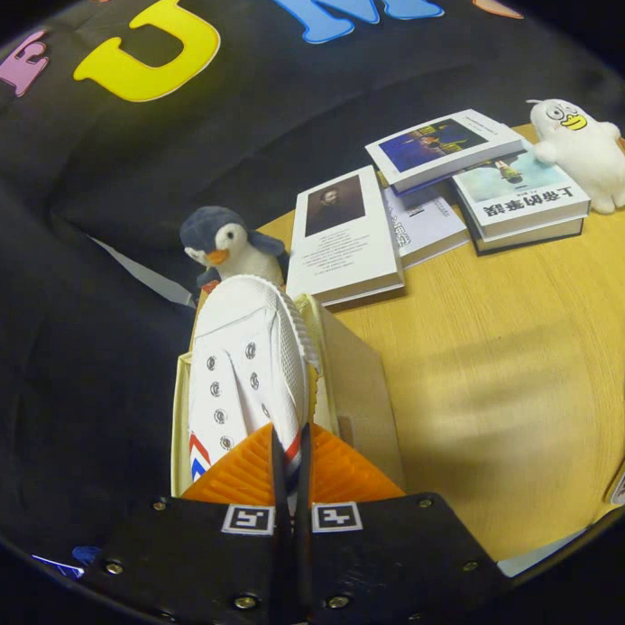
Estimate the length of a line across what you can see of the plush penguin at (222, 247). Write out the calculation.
Physical size ≈ 15.6 cm
Edges: (184, 249), (283, 244)
Size in pixels = √((283 − 184)² + (249 − 244)²) = 99 px
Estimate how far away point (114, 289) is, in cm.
83.3
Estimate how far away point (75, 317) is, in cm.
70.7
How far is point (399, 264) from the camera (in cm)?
36.0
